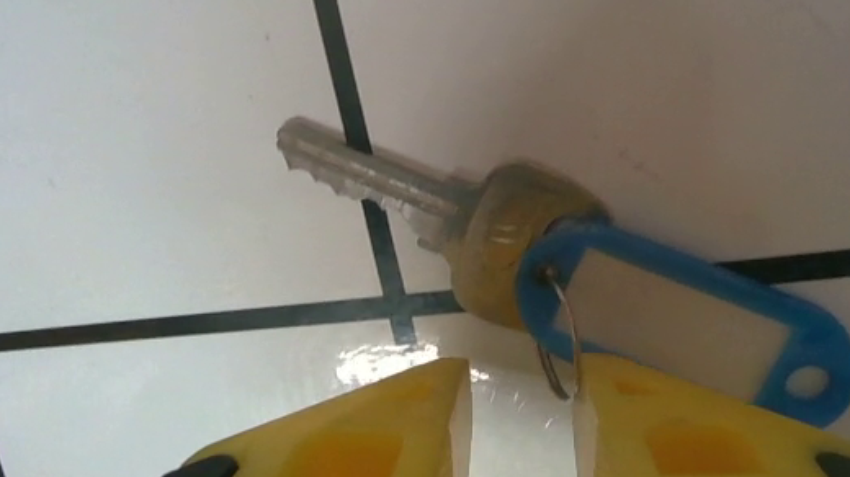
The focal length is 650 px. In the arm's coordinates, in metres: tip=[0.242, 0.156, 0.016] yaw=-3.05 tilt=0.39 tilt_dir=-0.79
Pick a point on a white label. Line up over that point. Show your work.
White label: pixel (688, 316)
Spot straight below the gripper: (532, 365)
Gap right in the image ~ 0.023 m
Gap up in the image ~ 0.010 m
Image right, in the arm's axes = (cos(yaw), sin(yaw)) = (cos(-3.05), sin(-3.05)) = (-0.996, -0.091)
Image up, in the arm's axes = (-sin(yaw), cos(yaw)) = (0.091, -0.996)
Move = gap right * image right + gap up * image up = 0.023 * (-0.996, -0.091) + 0.010 * (0.091, -0.996) = (-0.022, -0.012) m
Target = tip + move = (0.242, 0.156) + (-0.022, -0.012) = (0.220, 0.144) m
Length of the move = sqrt((-0.022)**2 + (-0.012)**2) = 0.025 m
Lined up to begin with (within 0.02 m)? 0.025 >= 0.02, so no
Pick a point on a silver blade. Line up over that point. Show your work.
Silver blade: pixel (419, 196)
Spot straight below the gripper: (532, 365)
Gap right in the image ~ -0.018 m
Gap up in the image ~ 0.027 m
Image right, in the arm's axes = (cos(yaw), sin(yaw)) = (cos(-3.05), sin(-3.05)) = (-0.996, -0.091)
Image up, in the arm's axes = (-sin(yaw), cos(yaw)) = (0.091, -0.996)
Move = gap right * image right + gap up * image up = -0.018 * (-0.996, -0.091) + 0.027 * (0.091, -0.996) = (0.020, -0.025) m
Target = tip + move = (0.242, 0.156) + (0.020, -0.025) = (0.262, 0.131) m
Length of the move = sqrt(0.020**2 + (-0.025)**2) = 0.032 m
Lined up to begin with (within 0.02 m)? 0.032 >= 0.02, so no
